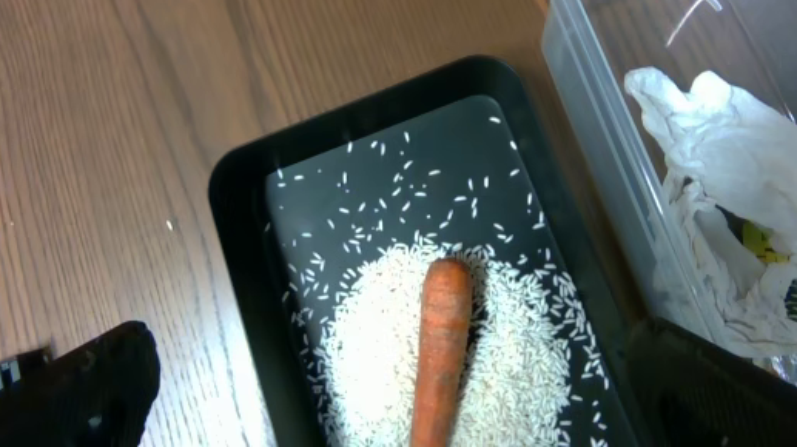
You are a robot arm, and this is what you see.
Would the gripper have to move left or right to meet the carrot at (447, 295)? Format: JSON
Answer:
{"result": "right"}
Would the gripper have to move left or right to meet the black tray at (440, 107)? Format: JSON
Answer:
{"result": "right"}
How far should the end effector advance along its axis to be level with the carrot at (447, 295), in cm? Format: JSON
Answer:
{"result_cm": 13.9}
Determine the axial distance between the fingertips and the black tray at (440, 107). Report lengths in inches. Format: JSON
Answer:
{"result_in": 8.9}
